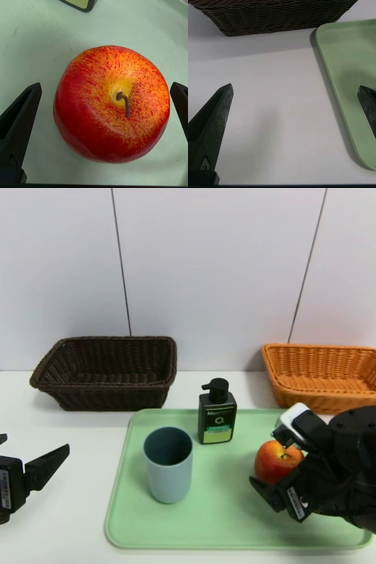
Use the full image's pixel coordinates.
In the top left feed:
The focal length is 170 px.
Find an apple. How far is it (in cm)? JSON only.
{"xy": [110, 104], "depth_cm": 9.2}
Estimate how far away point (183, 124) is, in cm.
10.1
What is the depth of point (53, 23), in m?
0.169
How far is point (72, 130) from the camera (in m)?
0.092
